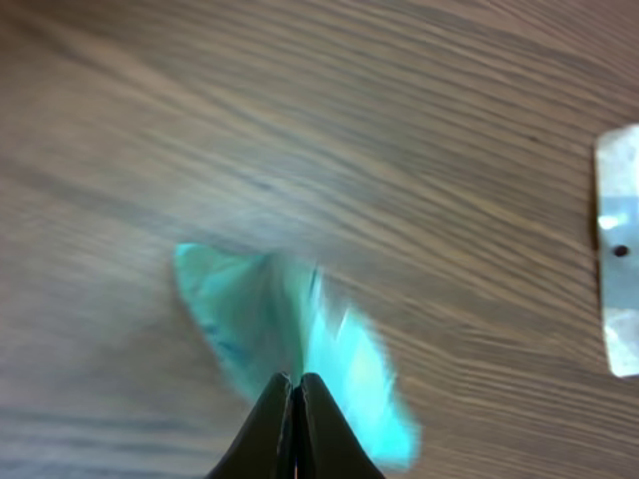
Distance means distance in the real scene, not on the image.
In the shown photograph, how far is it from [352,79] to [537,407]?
222 mm

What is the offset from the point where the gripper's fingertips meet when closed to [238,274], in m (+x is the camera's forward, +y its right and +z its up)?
(0.122, -0.035, 0.017)

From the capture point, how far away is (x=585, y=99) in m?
0.293

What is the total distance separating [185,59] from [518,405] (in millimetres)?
271

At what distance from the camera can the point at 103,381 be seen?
0.652 ft

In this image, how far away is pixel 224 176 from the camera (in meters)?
0.222

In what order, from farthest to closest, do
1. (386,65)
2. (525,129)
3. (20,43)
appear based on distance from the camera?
(525,129) → (386,65) → (20,43)

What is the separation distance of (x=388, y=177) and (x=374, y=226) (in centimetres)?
3.0

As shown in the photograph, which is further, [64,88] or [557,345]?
[557,345]

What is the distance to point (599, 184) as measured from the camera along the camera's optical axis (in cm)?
28.0

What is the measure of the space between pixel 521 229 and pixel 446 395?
11.0cm

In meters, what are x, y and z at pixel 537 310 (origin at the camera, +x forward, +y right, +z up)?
(0.269, 0.132, -0.043)

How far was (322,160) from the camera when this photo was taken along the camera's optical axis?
23.8 centimetres

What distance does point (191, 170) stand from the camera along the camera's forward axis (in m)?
0.218

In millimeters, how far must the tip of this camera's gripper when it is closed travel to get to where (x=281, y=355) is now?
124

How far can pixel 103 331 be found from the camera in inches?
7.89

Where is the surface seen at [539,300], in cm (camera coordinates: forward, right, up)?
(27.0, 13.4, -3.7)

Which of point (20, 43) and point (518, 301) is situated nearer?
point (20, 43)

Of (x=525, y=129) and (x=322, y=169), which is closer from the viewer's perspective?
(x=322, y=169)

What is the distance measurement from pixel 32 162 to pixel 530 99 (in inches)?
11.36

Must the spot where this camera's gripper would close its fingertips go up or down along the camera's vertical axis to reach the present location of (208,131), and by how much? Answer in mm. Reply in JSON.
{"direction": "up", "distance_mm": 91}

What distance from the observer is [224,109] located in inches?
8.87

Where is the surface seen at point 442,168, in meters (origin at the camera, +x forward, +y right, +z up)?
(0.258, 0.072, 0.042)

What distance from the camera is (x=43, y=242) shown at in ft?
0.644

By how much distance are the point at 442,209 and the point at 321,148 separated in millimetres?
80

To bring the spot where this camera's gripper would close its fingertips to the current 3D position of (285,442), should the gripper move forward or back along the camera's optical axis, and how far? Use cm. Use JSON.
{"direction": "back", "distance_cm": 2.7}

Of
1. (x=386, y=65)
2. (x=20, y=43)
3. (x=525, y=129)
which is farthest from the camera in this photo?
(x=525, y=129)
